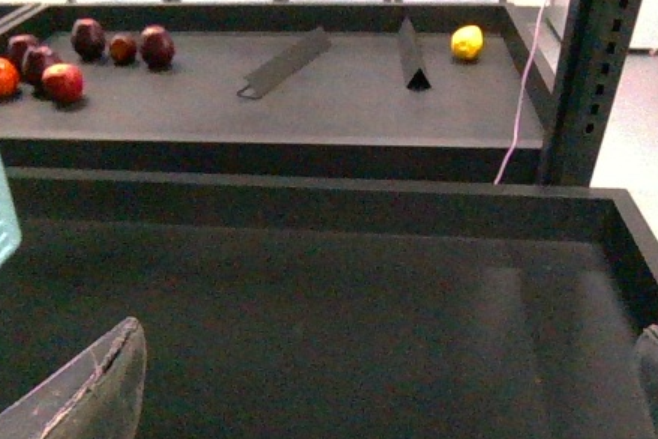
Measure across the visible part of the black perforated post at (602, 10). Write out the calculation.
Real size: about 7.0 cm
Edge pixels: (572, 2), (634, 20)
Size in pixels = sqrt((634 - 572)^2 + (20 - 2)^2) = 65 px
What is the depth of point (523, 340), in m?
0.636
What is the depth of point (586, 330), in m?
0.648
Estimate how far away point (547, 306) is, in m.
0.679
